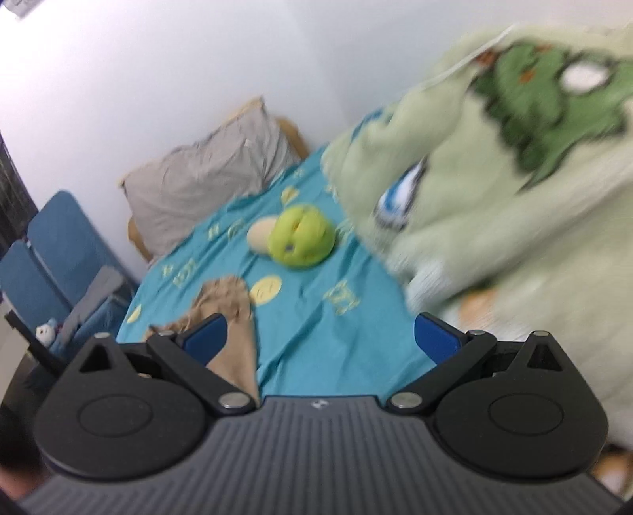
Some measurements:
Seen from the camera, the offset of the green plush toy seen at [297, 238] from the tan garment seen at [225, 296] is 12.8 cm right, 10.1 cm up and 2.5 cm forward.
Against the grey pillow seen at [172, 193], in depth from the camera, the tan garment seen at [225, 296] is closer.
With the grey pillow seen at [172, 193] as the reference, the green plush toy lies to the right in the picture.
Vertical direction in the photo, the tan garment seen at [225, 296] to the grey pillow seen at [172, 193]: up.
